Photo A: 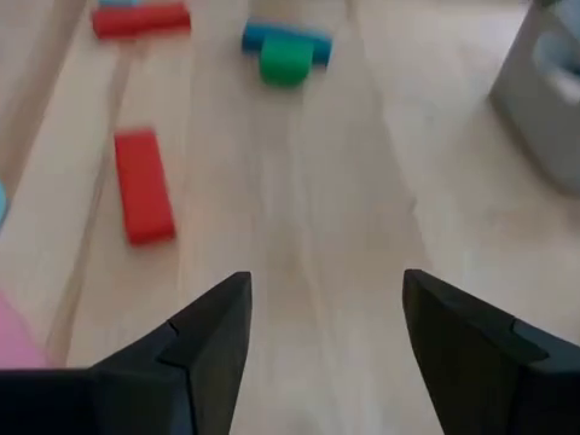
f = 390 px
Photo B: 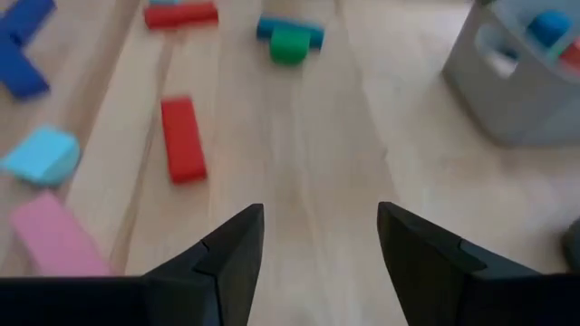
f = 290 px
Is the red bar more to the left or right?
left
